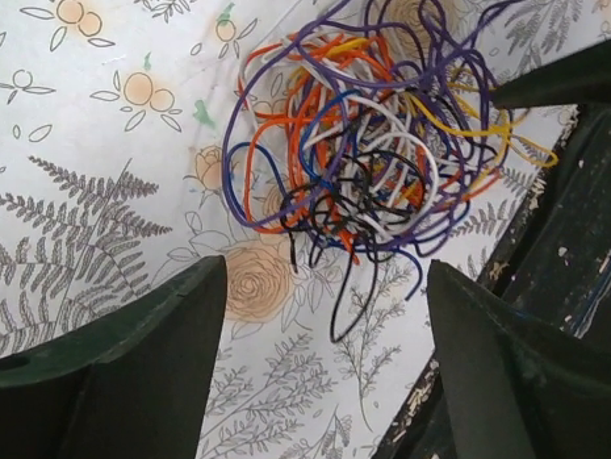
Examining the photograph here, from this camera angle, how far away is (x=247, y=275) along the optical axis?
24.4 centimetres

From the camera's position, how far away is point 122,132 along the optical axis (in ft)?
0.696

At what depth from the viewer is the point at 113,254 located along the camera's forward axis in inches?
8.83

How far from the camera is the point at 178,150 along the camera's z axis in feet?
0.722

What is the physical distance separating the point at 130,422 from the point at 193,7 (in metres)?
0.173

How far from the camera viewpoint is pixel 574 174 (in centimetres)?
28.9

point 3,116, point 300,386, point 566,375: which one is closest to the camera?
point 566,375

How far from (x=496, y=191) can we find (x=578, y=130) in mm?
69

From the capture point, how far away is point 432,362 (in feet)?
0.969

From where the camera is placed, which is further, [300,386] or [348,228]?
[300,386]

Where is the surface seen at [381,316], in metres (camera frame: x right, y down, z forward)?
(0.040, 0.045, 0.270)

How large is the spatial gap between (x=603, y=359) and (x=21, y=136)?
0.681ft

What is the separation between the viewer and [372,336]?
0.272 meters

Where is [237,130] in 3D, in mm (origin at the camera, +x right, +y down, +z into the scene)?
(-29, -43, 225)

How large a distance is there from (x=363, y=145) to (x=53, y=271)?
139mm

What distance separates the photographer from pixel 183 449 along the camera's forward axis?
0.113m

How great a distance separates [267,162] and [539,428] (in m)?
0.178

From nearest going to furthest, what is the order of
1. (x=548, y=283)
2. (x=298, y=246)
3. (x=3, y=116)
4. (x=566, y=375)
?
1. (x=566, y=375)
2. (x=3, y=116)
3. (x=298, y=246)
4. (x=548, y=283)

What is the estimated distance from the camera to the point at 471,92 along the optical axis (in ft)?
0.800

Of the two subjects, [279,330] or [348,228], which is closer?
[348,228]

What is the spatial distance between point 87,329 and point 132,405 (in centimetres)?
1.8

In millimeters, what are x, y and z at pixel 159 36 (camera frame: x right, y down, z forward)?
(-58, -77, 206)

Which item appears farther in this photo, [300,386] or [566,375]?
[300,386]
